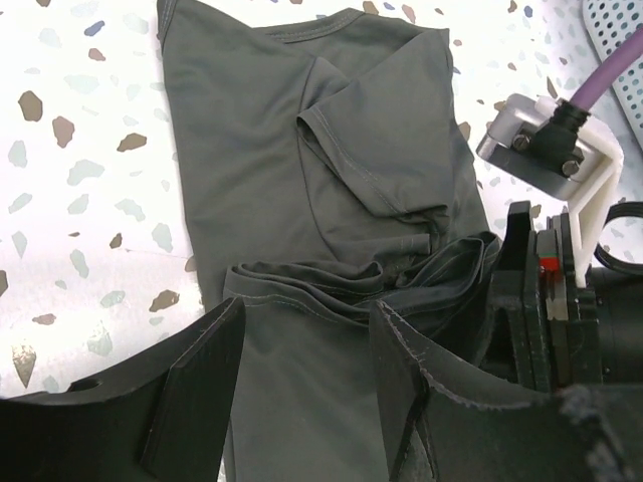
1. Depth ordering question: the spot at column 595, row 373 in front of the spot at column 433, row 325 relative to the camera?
yes
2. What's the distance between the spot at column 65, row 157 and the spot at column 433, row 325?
That's roughly 25.9 centimeters.
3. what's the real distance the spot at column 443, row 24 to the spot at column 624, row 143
roughly 24.5 centimeters
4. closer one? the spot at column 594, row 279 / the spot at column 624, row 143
The closer one is the spot at column 594, row 279.
